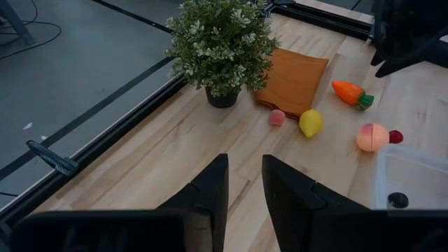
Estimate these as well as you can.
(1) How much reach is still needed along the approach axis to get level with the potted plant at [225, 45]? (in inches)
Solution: 10.2 inches
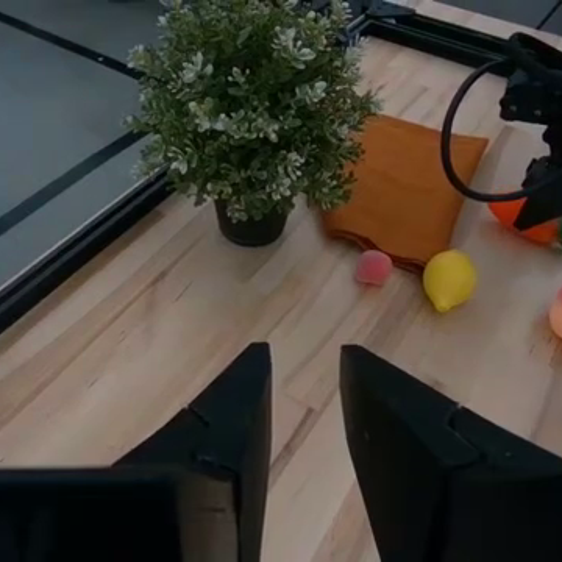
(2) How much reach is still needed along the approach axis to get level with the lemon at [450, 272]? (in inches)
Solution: 12.1 inches
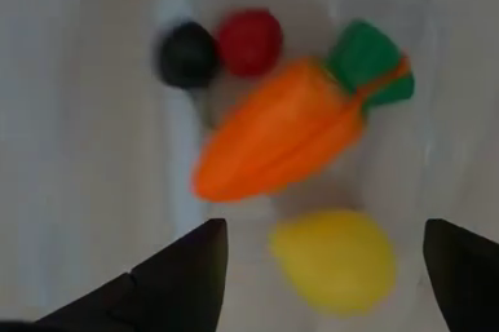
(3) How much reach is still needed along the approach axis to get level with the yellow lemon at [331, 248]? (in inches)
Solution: 1.7 inches
